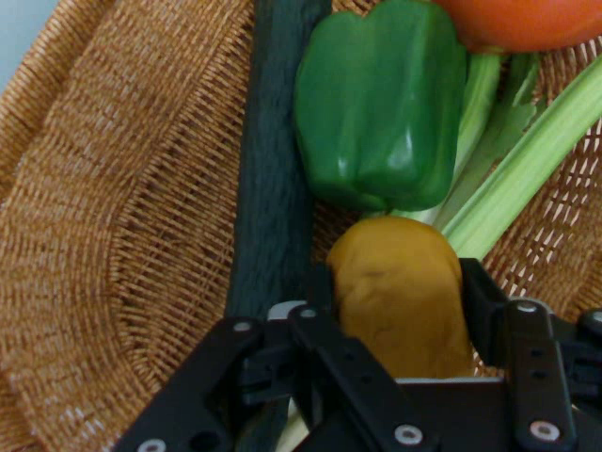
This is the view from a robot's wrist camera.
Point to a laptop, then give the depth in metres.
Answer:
not in frame
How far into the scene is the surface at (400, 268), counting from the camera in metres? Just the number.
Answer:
0.178
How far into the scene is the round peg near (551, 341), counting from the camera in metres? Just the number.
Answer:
no round peg visible
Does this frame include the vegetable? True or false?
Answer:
true
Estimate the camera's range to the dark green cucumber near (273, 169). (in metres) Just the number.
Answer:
0.242
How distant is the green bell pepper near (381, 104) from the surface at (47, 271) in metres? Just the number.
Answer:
0.186
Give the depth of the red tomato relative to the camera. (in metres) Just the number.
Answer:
0.222
